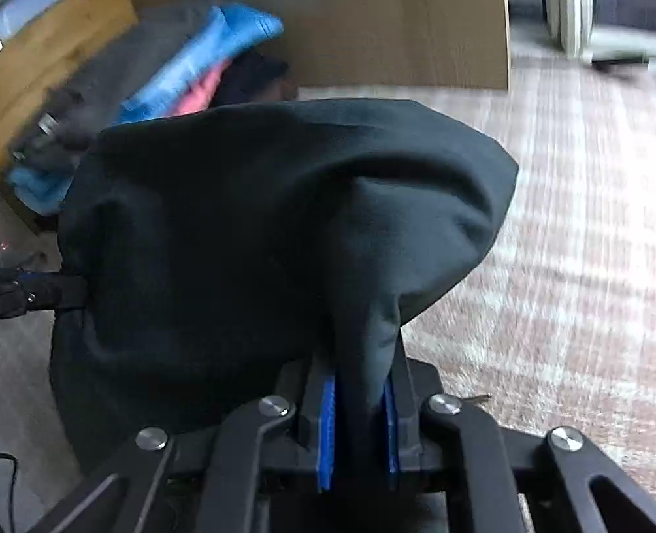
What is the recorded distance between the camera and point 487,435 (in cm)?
6.9

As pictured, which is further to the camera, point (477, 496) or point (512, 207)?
point (512, 207)

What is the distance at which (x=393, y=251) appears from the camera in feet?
0.336

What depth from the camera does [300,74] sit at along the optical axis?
1.542ft

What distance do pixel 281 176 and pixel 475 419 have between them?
0.090 m

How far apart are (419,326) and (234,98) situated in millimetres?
282

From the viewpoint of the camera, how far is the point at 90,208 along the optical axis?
0.165m

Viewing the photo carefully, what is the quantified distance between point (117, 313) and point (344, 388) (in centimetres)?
11.5

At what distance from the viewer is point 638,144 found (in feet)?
0.855

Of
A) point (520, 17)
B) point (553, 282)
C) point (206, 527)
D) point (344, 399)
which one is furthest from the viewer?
point (520, 17)

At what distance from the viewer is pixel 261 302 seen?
13.7 cm

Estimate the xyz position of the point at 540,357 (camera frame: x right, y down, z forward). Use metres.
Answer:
(0.119, 0.054, 0.201)

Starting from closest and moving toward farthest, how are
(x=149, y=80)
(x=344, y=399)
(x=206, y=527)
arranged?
(x=206, y=527) → (x=344, y=399) → (x=149, y=80)

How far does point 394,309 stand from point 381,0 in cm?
38.9

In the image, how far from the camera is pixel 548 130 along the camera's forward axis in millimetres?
304

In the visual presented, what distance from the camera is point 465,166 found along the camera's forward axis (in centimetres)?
10.6

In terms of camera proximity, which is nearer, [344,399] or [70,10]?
[344,399]

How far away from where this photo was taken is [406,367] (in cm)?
9.4

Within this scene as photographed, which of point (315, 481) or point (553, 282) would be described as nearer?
point (315, 481)

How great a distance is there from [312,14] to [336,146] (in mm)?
388

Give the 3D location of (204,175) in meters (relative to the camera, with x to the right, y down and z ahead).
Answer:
(-0.046, -0.032, 0.140)

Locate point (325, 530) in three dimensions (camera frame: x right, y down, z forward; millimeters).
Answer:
(-2, 75, 96)
